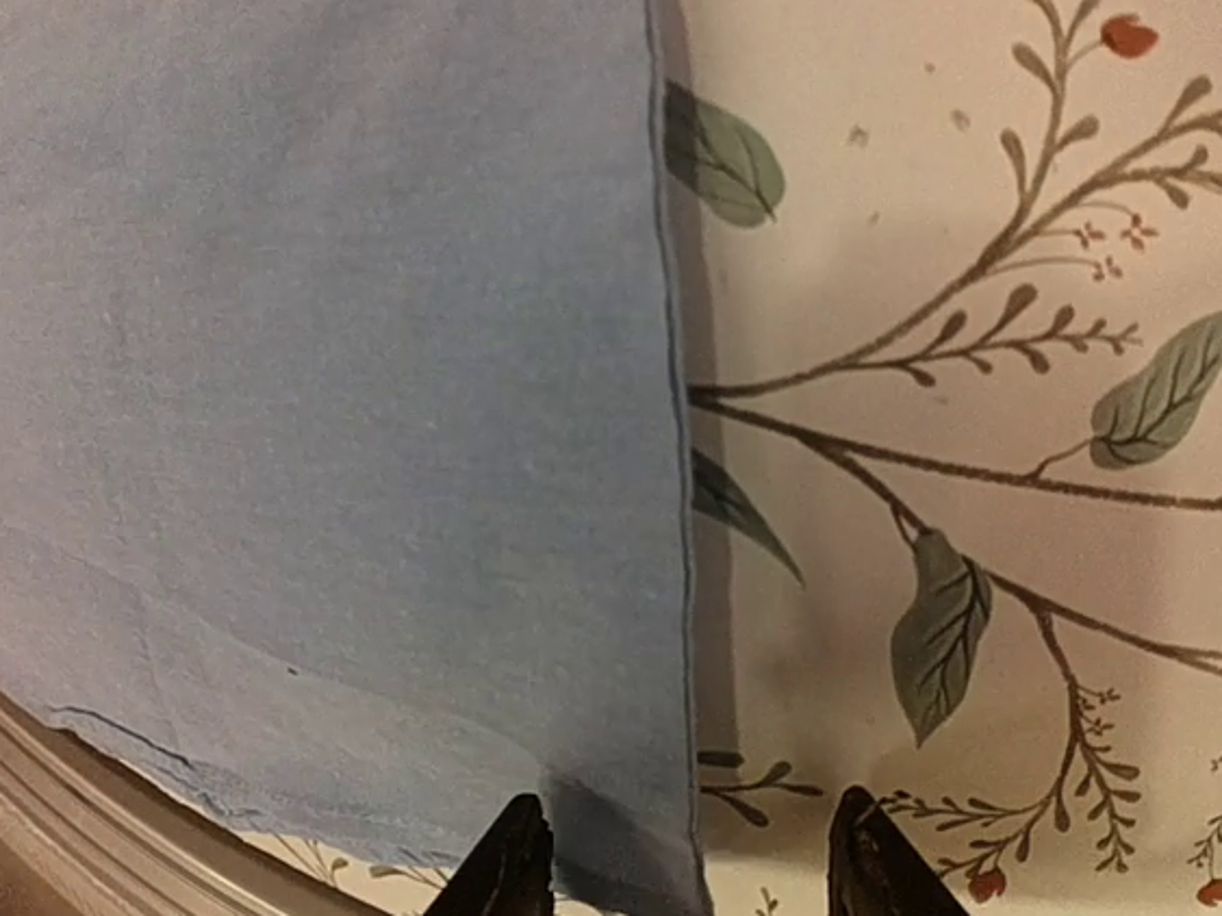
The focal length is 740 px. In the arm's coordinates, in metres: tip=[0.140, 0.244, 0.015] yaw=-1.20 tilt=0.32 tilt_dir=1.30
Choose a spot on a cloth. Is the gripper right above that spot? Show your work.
Cloth: pixel (335, 541)
Spot straight below the gripper: (699, 795)
Offset right in the picture ~ -0.056 m
Offset up in the picture ~ 0.035 m
Picture right, in the arm's axes = (cos(yaw), sin(yaw)) = (cos(-1.20), sin(-1.20)) = (0.362, -0.932)
Picture up, in the arm's axes = (-sin(yaw), cos(yaw)) = (0.932, 0.362)
Move = offset right * picture right + offset up * picture up = -0.056 * (0.362, -0.932) + 0.035 * (0.932, 0.362) = (0.012, 0.065) m
Target = tip + move = (0.140, 0.244) + (0.012, 0.065) = (0.152, 0.309) m
Length of the move = sqrt(0.012**2 + 0.065**2) = 0.066 m
Lined up (within 0.02 m)? 0.066 >= 0.02, so no
